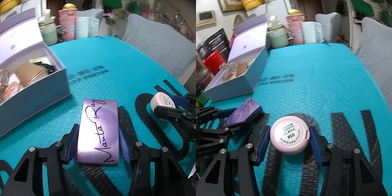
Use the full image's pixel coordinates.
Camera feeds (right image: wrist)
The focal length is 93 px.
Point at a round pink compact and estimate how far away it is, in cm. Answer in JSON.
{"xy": [289, 135], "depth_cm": 10.2}
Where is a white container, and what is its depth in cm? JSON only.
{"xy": [312, 31], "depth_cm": 32.8}
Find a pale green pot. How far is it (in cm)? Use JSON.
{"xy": [277, 38], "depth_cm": 37.9}
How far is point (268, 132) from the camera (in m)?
0.11
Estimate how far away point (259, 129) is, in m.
0.16
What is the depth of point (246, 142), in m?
0.15
